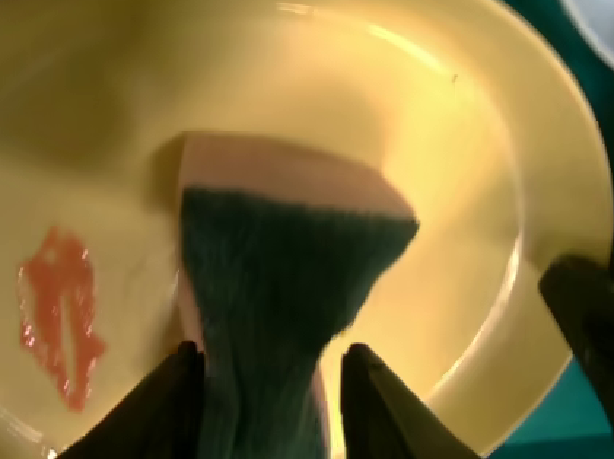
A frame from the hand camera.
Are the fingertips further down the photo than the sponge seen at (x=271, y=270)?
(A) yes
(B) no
(A) yes
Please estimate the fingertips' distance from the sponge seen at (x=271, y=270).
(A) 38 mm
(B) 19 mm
(B) 19 mm
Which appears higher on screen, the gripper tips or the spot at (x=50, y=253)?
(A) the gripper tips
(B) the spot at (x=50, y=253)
(B) the spot at (x=50, y=253)
